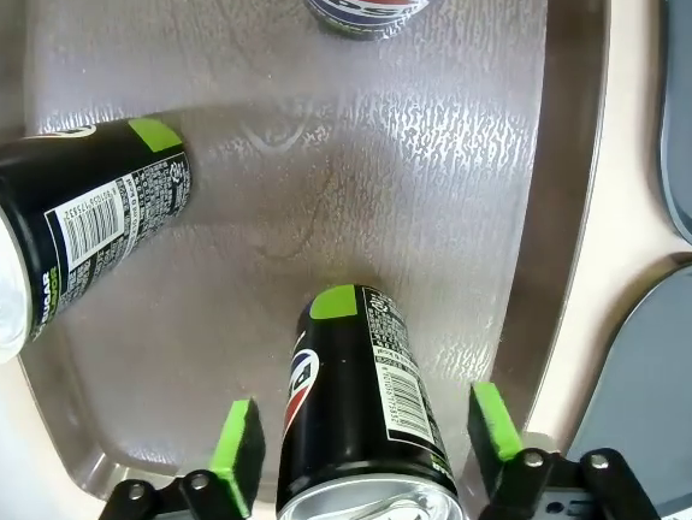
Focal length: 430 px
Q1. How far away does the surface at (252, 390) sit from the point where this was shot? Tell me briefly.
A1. Around 22.8 cm.

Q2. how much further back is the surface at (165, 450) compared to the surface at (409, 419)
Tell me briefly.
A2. Just about 13.3 cm.

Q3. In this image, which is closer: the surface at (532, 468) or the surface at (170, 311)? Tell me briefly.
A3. Looks like the surface at (532, 468).

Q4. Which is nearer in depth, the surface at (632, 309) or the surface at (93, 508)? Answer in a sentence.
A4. The closer one is the surface at (632, 309).

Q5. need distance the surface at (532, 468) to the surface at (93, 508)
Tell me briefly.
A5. roughly 37.1 cm

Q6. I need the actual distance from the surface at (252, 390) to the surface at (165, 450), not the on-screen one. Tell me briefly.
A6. About 8.8 cm.

